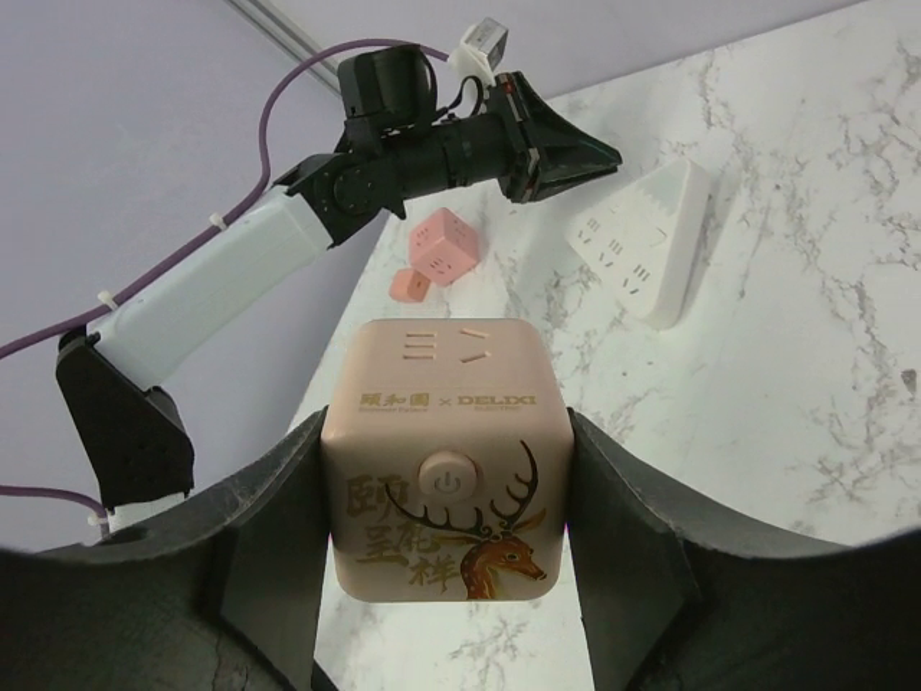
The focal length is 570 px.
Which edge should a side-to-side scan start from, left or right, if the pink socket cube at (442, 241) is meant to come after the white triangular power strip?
Right.
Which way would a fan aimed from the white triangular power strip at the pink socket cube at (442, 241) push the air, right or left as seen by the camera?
Left.
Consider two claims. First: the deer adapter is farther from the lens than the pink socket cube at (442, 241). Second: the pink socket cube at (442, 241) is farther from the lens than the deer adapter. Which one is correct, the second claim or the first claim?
The second claim.
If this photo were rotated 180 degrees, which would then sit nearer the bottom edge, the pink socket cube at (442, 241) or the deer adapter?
The pink socket cube.
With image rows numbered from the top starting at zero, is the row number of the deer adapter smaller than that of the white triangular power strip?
No.
